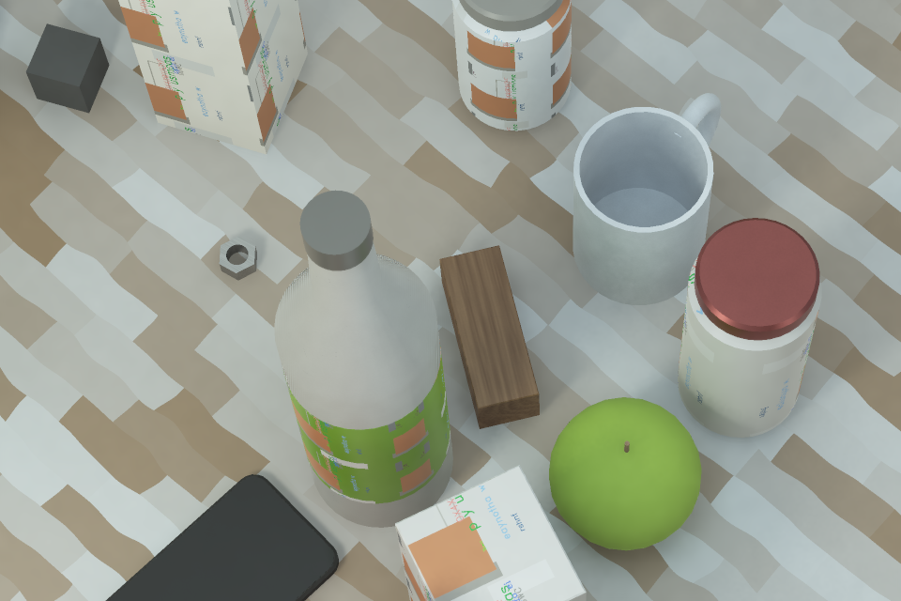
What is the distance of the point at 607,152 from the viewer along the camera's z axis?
1347 millimetres

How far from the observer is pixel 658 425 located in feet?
4.187

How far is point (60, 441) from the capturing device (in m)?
1.358

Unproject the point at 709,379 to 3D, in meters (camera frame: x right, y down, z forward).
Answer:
(0.131, 0.040, 1.279)

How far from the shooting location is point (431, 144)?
1.418 metres

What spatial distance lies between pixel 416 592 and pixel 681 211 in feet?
0.917

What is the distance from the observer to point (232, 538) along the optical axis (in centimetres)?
132.4

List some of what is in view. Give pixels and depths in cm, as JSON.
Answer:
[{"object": "nut", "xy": [233, 249], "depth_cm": 139.1}, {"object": "mug", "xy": [644, 191], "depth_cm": 139.7}]

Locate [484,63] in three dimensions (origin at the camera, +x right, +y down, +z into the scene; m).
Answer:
(0.018, -0.126, 1.348)

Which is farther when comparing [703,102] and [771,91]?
[771,91]

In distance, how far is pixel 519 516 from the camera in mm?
1190

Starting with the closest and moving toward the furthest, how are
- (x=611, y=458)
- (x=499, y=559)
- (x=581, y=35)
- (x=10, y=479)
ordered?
(x=499, y=559) < (x=611, y=458) < (x=10, y=479) < (x=581, y=35)

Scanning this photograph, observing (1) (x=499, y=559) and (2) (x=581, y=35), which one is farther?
(2) (x=581, y=35)

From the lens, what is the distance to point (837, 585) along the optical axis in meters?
1.309

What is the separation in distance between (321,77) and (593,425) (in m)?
0.288

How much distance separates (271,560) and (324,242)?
30.1 cm

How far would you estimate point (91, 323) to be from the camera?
1.384 meters

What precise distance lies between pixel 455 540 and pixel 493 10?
0.943ft
